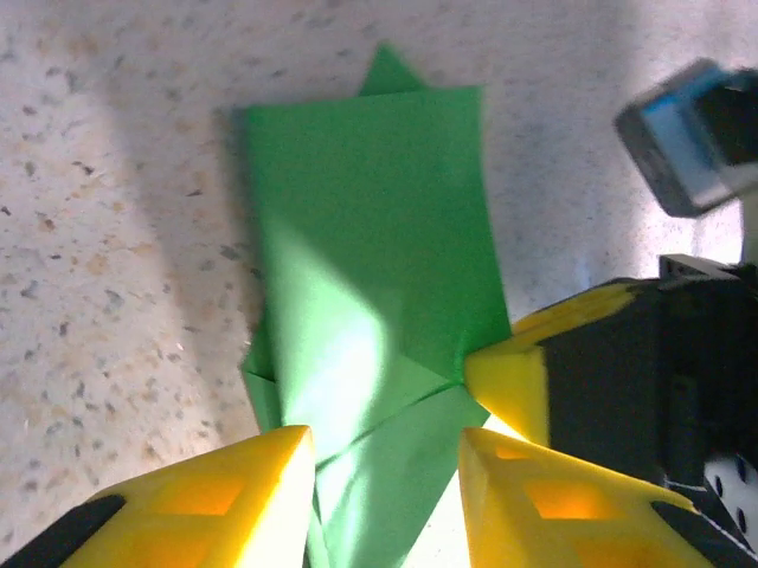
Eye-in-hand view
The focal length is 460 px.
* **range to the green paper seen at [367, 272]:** 139 millimetres.
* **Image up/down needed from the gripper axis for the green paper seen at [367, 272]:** Up.
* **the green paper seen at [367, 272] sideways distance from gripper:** 6 millimetres to the left.
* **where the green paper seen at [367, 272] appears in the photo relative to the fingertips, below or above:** Above.
